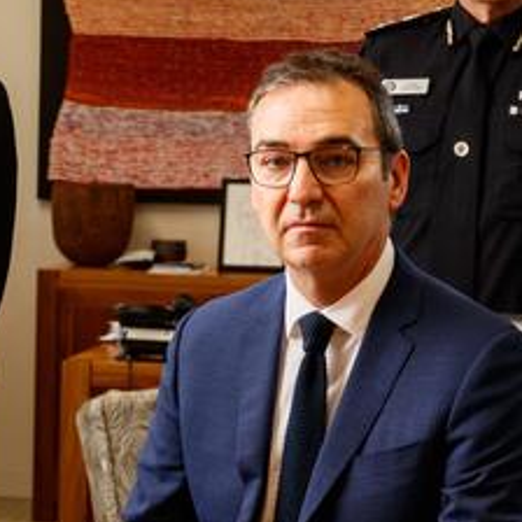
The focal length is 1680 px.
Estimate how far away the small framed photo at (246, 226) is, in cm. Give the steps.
Edges: (245, 178), (245, 271)
True size ≈ 34.2 cm
Size in the image = 271 - 178 = 93 px
Distance from the camera = focal length * true size / size in the image = 1680 * 34.2 / 93 = 617.8 cm
